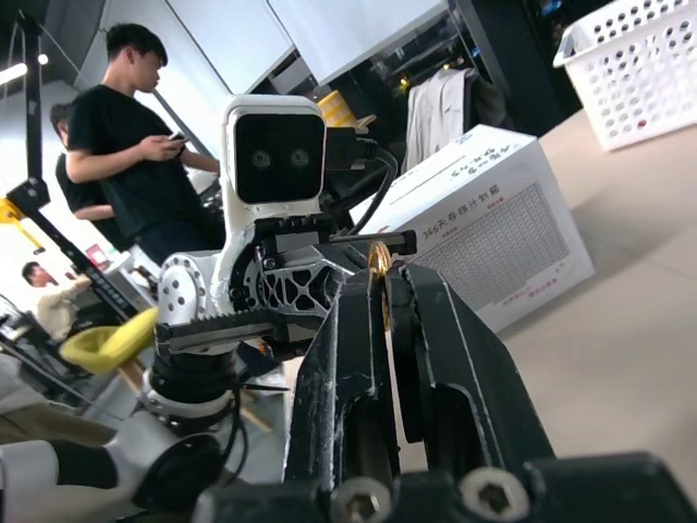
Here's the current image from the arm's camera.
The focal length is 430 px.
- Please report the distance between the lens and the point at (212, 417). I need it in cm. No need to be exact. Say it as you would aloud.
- thirty-four centimetres
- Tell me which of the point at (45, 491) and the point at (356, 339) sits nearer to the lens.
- the point at (356, 339)
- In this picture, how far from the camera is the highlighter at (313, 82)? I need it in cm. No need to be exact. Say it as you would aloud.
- can't see any highlighter
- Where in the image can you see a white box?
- (479, 223)
